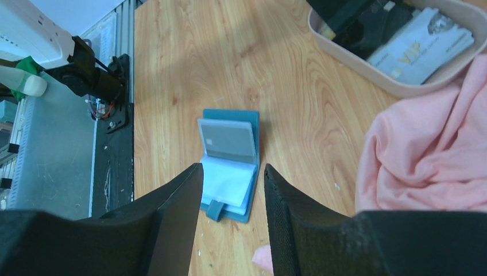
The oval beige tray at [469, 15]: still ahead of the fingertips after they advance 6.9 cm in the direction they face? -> Yes.
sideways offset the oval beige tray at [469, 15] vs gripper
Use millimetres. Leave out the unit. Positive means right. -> 236
